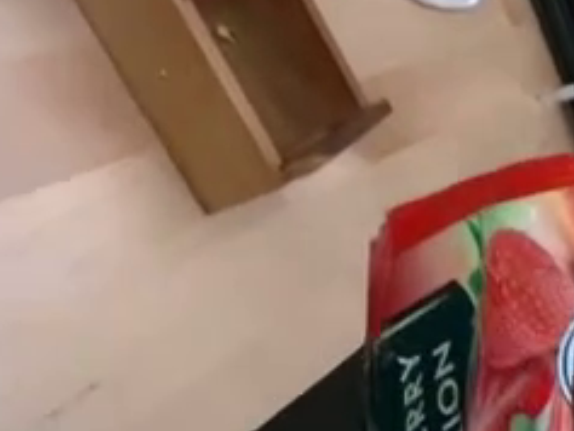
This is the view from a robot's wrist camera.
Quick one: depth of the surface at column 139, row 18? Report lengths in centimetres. 31.6 centimetres
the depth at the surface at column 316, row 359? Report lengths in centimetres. 37.2 centimetres
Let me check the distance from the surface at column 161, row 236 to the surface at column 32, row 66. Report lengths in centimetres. 8.0 centimetres
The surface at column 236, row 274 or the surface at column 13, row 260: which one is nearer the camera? the surface at column 13, row 260
